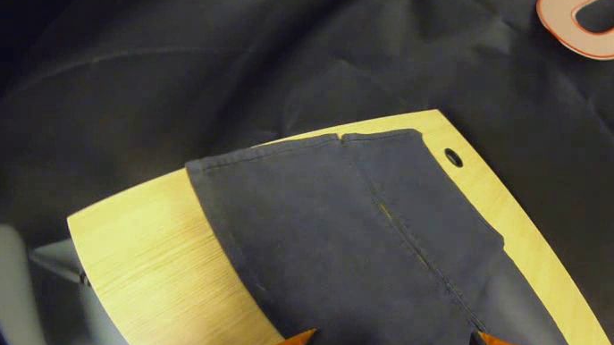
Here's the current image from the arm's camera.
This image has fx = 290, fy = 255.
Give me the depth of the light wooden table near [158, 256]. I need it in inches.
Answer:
about 9.5 inches
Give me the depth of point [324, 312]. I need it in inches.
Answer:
about 10.4 inches
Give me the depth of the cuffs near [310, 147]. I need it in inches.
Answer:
about 16.4 inches
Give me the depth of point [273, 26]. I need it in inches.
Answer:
about 26.4 inches
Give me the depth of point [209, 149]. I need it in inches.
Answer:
about 37.4 inches
